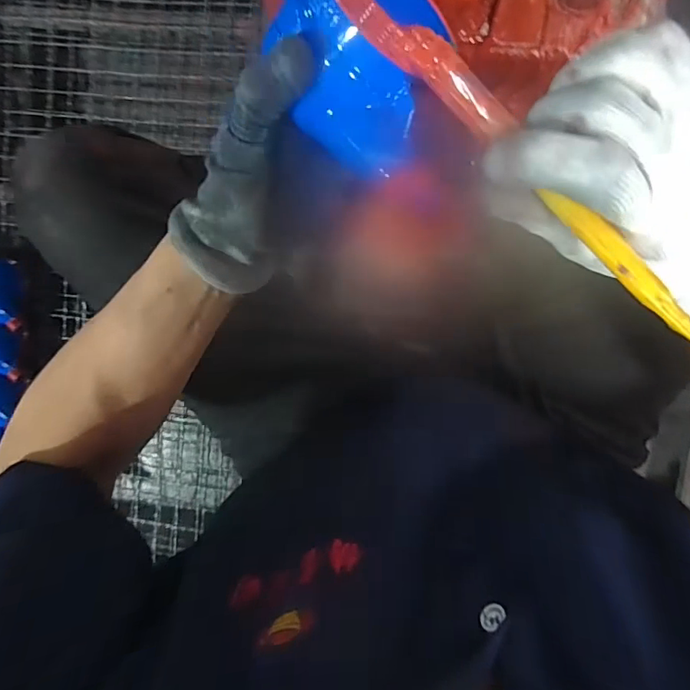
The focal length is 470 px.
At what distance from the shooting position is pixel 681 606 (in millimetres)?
229

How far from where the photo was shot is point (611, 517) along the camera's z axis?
275 millimetres

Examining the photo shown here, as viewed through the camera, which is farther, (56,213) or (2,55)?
(2,55)

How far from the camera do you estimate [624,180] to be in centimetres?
14.4

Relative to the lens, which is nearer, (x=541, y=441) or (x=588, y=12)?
(x=541, y=441)

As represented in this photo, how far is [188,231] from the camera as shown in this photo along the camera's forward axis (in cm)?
26.9

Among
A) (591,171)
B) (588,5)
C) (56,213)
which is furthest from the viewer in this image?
(588,5)

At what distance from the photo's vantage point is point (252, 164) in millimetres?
235

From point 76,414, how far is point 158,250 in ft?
0.381

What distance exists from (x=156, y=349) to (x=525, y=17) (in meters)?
0.534

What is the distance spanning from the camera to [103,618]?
0.330 meters

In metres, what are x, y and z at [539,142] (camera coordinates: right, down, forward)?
(0.070, -0.073, 0.153)

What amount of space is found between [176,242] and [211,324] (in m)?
0.071

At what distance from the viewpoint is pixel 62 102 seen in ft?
2.341

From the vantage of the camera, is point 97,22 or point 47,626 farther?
point 97,22

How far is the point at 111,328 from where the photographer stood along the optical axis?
304mm

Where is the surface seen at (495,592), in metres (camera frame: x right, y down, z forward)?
(0.070, 0.109, 0.228)

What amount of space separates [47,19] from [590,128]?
2.872ft

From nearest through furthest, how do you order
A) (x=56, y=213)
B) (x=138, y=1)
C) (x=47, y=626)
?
(x=47, y=626) → (x=56, y=213) → (x=138, y=1)

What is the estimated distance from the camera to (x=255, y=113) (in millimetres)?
214

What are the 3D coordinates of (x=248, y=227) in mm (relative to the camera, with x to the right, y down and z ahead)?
(-54, -71, 267)

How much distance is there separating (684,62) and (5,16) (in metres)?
0.935

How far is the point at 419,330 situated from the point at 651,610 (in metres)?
0.238
